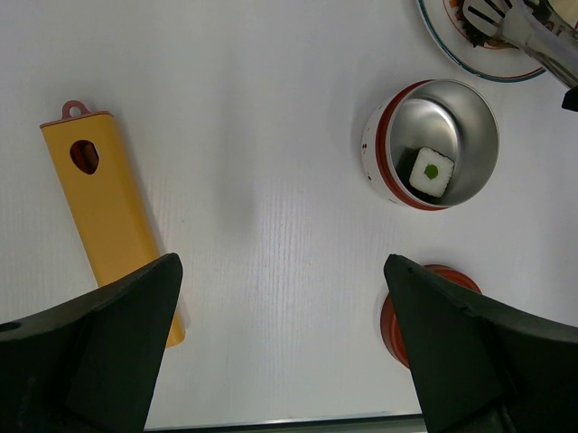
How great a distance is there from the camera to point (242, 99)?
0.315 metres

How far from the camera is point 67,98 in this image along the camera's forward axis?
28.5cm

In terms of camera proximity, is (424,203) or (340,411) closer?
(424,203)

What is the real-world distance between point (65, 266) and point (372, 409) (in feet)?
1.086

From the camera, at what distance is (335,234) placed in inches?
13.58

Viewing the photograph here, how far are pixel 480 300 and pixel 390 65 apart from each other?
30.4 centimetres

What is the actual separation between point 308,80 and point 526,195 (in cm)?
27.4

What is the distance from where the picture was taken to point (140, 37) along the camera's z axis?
0.293m

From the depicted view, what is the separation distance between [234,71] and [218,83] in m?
0.018

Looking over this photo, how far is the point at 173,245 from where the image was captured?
31.4 centimetres

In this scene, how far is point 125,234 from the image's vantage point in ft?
0.923

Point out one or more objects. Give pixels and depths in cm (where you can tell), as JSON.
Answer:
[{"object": "lid", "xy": [393, 317]}, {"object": "lunch box", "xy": [374, 144], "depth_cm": 30.5}]

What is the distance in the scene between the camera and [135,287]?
0.105m

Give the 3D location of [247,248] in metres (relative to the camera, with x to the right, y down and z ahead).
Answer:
(-0.039, 0.027, 0.328)

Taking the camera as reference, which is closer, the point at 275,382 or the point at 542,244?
the point at 275,382

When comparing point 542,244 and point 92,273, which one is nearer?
point 92,273

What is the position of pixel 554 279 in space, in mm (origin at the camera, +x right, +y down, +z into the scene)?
(307, 69, 405)

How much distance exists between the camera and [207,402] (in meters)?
0.334
